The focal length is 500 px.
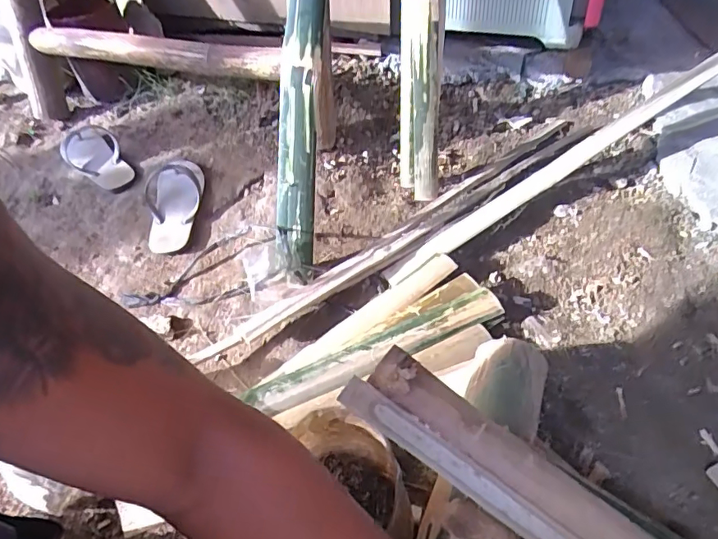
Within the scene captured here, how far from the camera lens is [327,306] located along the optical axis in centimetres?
79.6

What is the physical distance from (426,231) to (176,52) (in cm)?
66.9

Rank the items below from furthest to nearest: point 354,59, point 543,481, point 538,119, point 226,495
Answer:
point 354,59 → point 538,119 → point 543,481 → point 226,495

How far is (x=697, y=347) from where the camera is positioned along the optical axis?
702mm

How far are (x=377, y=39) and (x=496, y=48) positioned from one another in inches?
13.97

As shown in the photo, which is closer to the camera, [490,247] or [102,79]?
[490,247]

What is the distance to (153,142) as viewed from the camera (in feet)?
3.879

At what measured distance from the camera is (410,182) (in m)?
0.993

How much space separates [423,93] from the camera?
0.943 metres

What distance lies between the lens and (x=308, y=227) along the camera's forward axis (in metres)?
0.811

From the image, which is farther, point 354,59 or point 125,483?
point 354,59

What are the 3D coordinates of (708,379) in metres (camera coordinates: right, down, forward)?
(0.466, 0.146, 0.669)

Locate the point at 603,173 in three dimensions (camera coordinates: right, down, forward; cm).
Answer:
(49.9, -19.5, 102.4)

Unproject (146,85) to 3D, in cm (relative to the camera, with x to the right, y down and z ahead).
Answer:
(-55.1, -47.8, 130.4)

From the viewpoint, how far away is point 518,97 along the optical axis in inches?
51.09

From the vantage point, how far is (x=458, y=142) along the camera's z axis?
1118 millimetres

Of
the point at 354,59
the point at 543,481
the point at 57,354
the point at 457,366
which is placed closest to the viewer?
the point at 57,354

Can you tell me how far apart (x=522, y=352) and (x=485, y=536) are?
22.7 cm

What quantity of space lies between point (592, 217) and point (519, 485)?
1.903ft

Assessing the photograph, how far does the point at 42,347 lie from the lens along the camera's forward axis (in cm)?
19.2

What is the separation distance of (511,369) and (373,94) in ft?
2.917

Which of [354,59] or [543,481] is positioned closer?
[543,481]

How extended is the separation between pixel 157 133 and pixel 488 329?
36.00 inches
